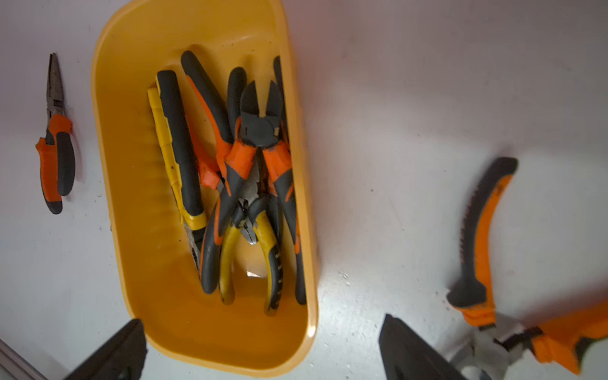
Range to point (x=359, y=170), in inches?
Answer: ~8.1 inches.
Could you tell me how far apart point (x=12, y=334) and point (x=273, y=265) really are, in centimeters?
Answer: ~53.8 centimeters.
